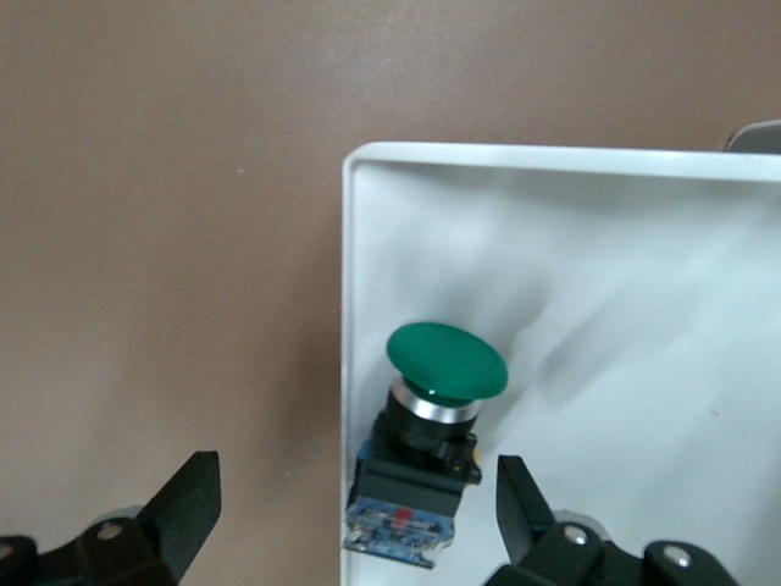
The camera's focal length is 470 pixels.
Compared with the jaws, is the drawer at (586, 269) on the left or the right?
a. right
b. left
a
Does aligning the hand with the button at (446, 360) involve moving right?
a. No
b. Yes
b
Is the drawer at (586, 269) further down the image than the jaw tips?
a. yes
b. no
b
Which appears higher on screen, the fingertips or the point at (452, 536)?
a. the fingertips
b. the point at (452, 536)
a
